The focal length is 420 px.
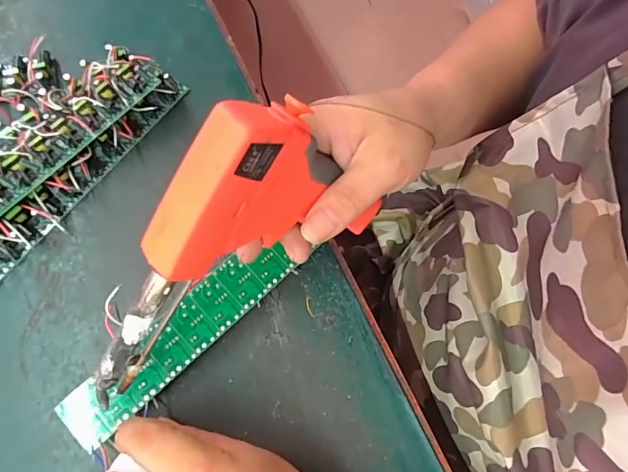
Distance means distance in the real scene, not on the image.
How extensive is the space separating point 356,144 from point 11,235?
0.247 meters

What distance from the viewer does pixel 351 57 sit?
56.24 inches

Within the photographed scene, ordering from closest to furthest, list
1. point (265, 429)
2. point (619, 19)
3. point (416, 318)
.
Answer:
point (619, 19) < point (265, 429) < point (416, 318)

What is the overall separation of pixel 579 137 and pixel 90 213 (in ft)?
1.062

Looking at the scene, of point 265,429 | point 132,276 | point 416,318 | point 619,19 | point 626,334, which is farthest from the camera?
point 416,318

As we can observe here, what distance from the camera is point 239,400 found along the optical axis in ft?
0.916

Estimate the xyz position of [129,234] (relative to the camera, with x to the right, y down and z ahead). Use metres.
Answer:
(-0.137, -0.001, 0.312)

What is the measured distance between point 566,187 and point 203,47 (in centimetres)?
30.2

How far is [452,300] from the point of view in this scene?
12.12 inches

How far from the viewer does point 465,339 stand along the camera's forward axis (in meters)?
0.290

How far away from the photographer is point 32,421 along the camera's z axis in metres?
0.272

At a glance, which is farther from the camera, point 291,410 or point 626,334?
point 291,410

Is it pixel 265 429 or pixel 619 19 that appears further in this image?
pixel 265 429

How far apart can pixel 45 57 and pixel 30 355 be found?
23.8 cm

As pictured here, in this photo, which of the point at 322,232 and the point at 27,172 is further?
the point at 27,172

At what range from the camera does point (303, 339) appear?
0.967 ft

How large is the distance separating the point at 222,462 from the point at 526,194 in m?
0.235

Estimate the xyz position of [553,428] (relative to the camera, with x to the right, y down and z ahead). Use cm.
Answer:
(12.7, 10.2, 22.5)

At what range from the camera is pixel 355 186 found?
0.732 ft

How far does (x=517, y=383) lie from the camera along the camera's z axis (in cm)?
27.0

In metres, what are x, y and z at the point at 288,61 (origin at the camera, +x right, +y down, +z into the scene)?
(-0.083, -0.567, 1.372)

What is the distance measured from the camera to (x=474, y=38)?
1.051 ft

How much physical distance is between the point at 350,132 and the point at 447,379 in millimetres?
199
